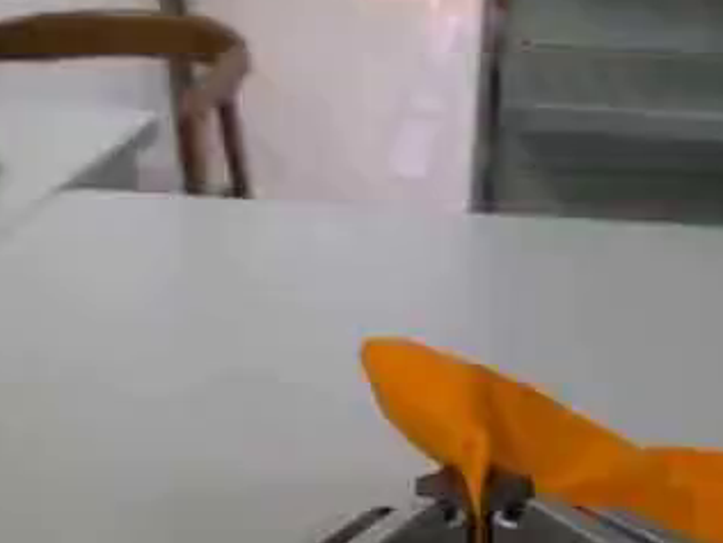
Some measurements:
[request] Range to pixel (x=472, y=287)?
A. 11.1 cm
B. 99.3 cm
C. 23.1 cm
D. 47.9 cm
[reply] D.
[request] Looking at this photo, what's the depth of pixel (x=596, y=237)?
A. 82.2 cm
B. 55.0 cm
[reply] B.
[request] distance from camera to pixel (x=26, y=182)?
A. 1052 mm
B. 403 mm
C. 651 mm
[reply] C.
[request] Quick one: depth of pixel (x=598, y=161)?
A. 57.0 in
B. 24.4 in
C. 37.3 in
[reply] A.
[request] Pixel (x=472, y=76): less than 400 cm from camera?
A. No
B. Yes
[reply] B.
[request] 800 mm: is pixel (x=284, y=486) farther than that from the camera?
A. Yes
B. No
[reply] B.
